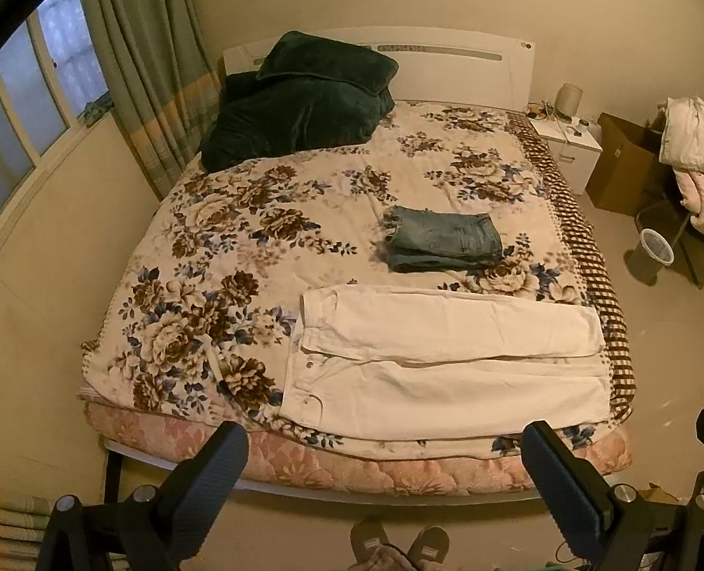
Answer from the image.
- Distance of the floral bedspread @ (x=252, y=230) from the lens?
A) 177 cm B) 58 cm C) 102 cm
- C)
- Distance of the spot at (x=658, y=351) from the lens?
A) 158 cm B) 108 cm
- B)
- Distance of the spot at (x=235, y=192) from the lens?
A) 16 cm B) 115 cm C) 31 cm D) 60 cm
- B)
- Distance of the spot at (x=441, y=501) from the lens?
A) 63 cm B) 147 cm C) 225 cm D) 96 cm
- A)
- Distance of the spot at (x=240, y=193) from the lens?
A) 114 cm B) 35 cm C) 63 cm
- A)
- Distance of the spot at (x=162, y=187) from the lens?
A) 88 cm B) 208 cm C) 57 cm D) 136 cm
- D)
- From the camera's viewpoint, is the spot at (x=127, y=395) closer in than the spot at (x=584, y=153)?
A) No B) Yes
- B)
